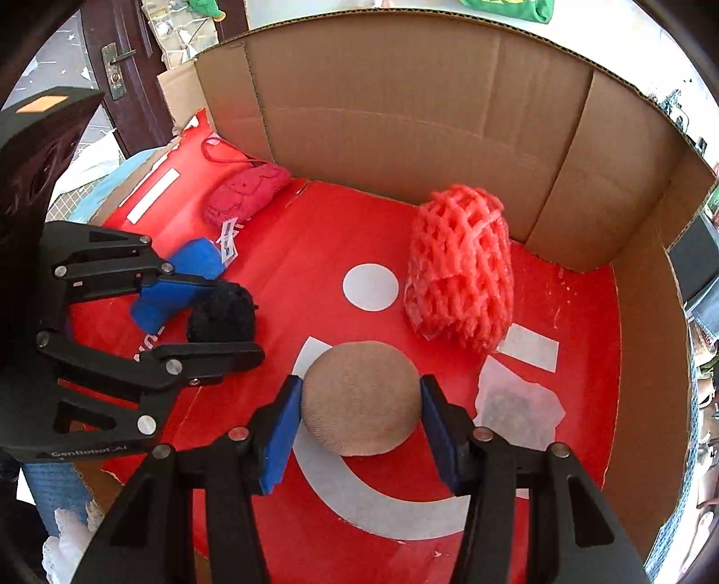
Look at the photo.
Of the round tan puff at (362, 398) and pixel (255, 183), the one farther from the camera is pixel (255, 183).
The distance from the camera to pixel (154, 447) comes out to 67 mm.
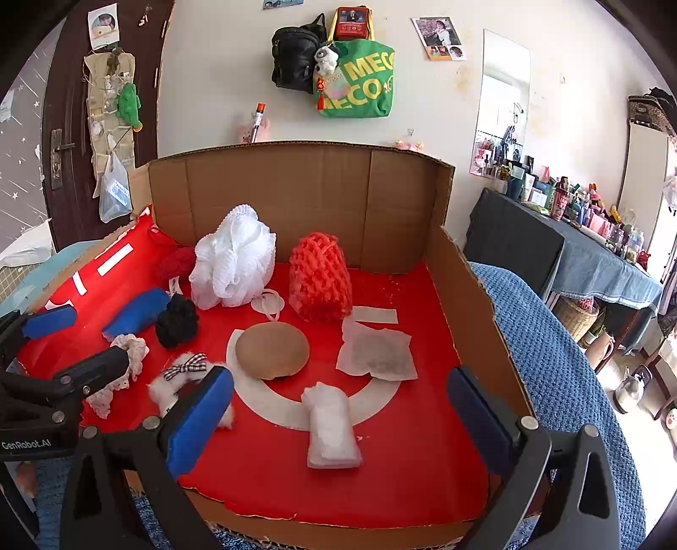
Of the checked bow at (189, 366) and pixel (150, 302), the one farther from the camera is pixel (150, 302).
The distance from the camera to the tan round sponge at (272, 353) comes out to 175 mm.
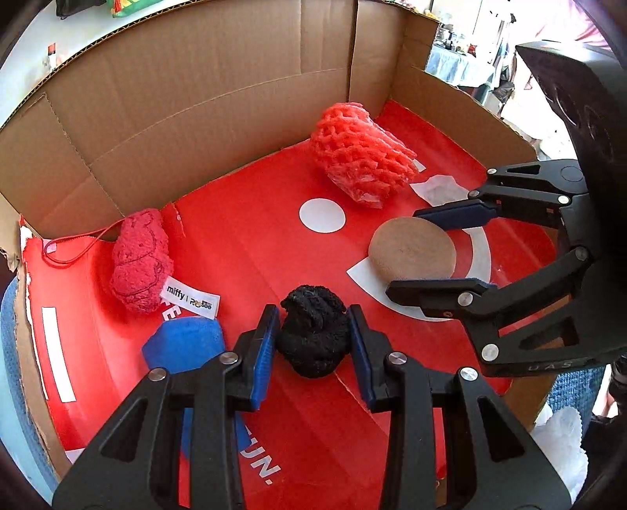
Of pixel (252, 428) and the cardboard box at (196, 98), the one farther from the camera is the cardboard box at (196, 98).
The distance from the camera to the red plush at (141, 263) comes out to 112 mm.
